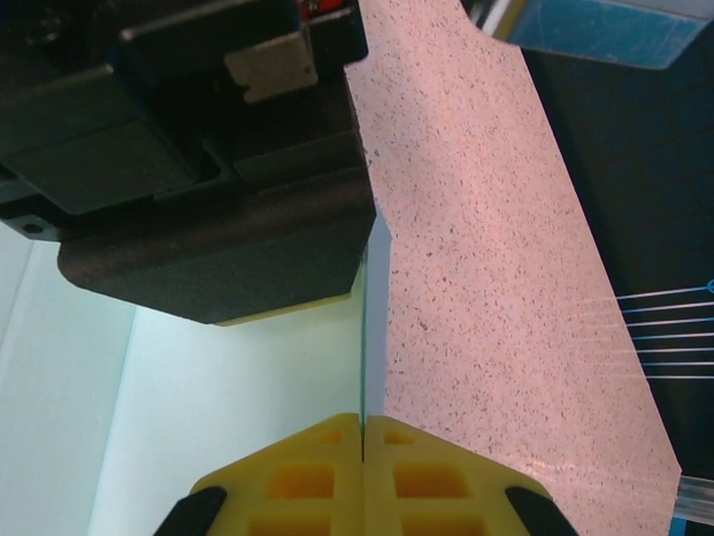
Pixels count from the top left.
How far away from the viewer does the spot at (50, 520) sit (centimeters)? Roughly 14.3 cm.
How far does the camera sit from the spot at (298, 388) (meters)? Roughly 0.124 m.
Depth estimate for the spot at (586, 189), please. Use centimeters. Its depth is about 47.7 cm.
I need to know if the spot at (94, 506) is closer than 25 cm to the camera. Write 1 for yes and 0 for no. 1
